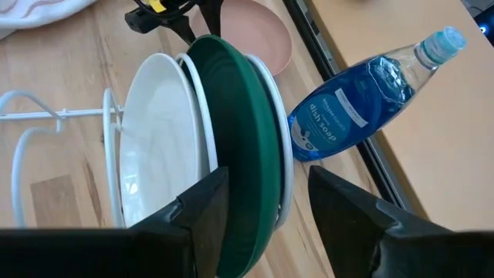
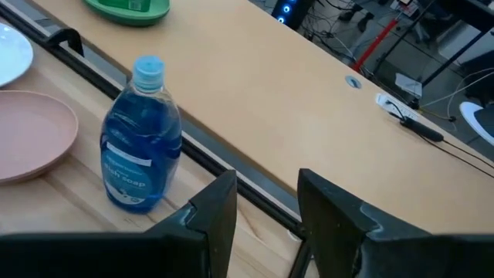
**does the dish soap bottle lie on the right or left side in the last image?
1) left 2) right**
1

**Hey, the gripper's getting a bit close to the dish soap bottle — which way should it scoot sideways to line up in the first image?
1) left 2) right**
2

